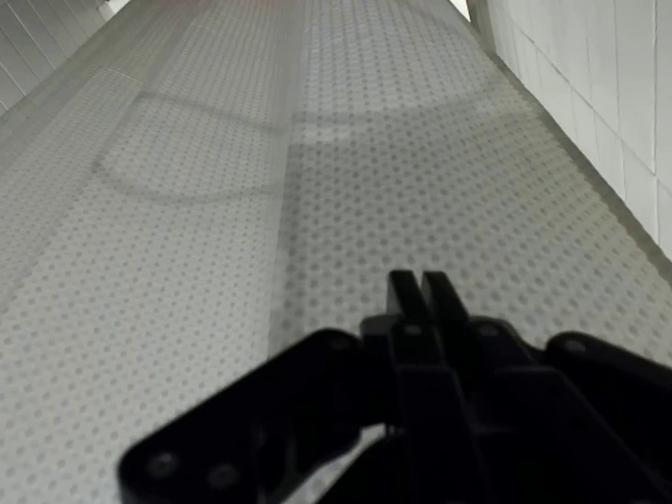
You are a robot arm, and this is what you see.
Compared with pixel (581, 341), pixel (155, 187) is farther from the lens by 25.8 cm.
The estimated depth of pixel (230, 482) from the camera is 8.5 cm.
Of pixel (617, 113) and pixel (353, 441), nearest the camera position is pixel (353, 441).
Pixel (628, 121) lies at roughly 50.2 cm from the camera.
Relative to the camera, pixel (470, 438) sits at a depth of 8.4 cm.
